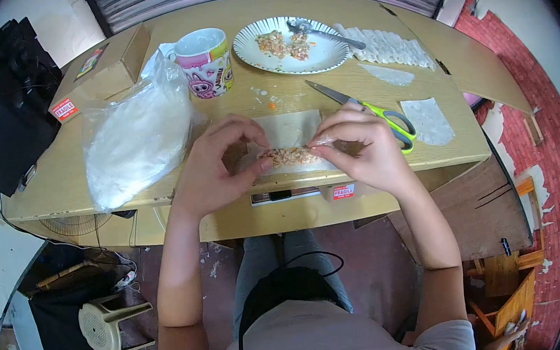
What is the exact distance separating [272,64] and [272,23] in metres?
0.132

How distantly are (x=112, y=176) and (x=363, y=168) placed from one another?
1.111 feet

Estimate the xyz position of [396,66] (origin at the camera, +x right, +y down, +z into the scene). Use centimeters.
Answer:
(25.7, -24.0, 37.4)

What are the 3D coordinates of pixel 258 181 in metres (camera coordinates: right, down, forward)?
(-0.028, 0.008, 0.275)

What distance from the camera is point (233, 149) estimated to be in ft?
0.929

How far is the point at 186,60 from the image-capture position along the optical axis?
0.248 m

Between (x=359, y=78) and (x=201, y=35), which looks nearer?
(x=201, y=35)

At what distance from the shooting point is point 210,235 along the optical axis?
0.702 meters

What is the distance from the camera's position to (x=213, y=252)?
114.5cm

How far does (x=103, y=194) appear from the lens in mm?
236

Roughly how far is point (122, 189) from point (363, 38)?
553mm

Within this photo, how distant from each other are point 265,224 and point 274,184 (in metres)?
0.465

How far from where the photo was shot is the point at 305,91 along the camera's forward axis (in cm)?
33.2

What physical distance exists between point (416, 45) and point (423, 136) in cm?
32.2

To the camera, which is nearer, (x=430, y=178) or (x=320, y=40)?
(x=320, y=40)

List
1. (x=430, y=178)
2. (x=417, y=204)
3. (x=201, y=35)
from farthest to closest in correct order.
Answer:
1. (x=430, y=178)
2. (x=201, y=35)
3. (x=417, y=204)

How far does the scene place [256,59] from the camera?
1.186 feet

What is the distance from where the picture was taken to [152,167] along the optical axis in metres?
0.253

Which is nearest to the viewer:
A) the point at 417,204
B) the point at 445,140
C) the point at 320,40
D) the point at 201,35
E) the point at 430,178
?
the point at 417,204

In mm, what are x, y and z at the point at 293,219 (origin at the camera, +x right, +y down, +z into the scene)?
(47, 154, 722)

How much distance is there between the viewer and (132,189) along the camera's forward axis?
247mm

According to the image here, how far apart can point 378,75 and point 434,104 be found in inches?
5.34

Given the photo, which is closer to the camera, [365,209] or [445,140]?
[445,140]
